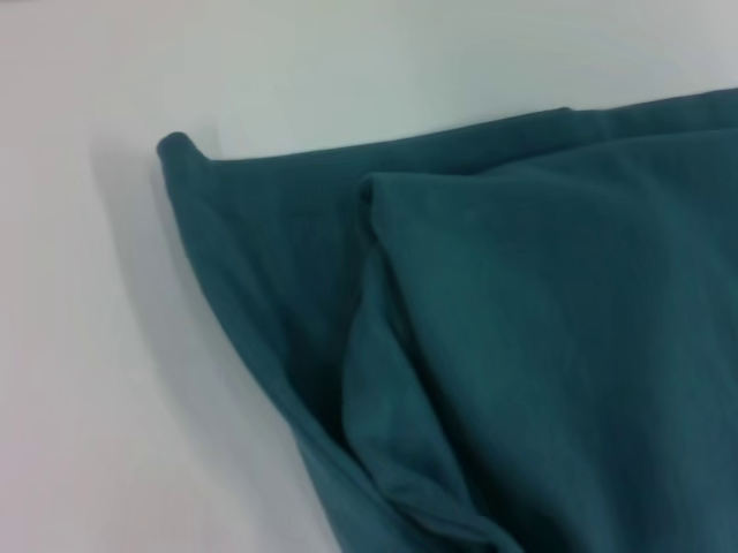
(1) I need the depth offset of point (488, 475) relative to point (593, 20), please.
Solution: -11.2cm
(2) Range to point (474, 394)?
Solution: 20.6cm
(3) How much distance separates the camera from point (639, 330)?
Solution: 23.2cm
